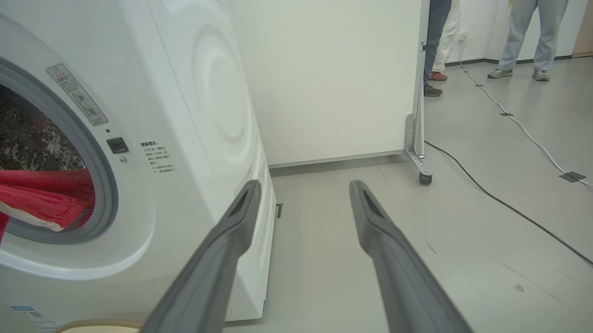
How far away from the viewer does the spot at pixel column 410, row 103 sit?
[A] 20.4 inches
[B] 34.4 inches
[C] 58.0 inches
B
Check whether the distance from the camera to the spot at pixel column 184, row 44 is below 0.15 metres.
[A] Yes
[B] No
B
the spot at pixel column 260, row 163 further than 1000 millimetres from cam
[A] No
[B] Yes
A
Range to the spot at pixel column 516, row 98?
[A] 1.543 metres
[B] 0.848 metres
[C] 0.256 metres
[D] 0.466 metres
A
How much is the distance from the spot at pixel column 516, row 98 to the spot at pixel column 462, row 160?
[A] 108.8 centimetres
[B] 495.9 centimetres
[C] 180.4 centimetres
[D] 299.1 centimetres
A
